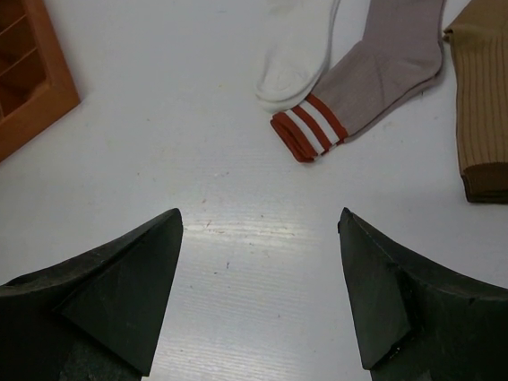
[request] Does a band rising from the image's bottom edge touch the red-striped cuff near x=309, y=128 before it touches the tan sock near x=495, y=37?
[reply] yes
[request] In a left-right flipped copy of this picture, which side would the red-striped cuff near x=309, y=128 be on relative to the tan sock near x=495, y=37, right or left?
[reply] right
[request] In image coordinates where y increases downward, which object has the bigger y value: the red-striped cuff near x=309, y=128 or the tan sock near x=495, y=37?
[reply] the red-striped cuff
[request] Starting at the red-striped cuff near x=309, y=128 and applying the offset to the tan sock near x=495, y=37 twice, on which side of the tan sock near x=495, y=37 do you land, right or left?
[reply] right
